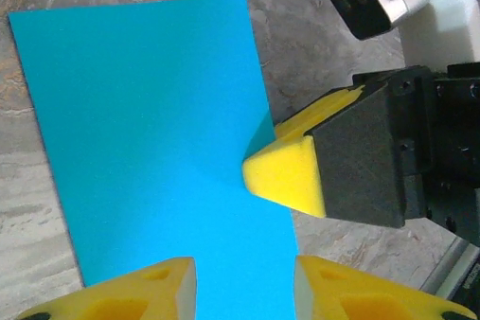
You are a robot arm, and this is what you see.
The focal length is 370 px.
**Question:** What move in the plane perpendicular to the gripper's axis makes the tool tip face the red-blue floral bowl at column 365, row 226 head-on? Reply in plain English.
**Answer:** I don't see a red-blue floral bowl.

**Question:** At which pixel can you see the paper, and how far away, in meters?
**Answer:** column 149, row 128, 0.156 m

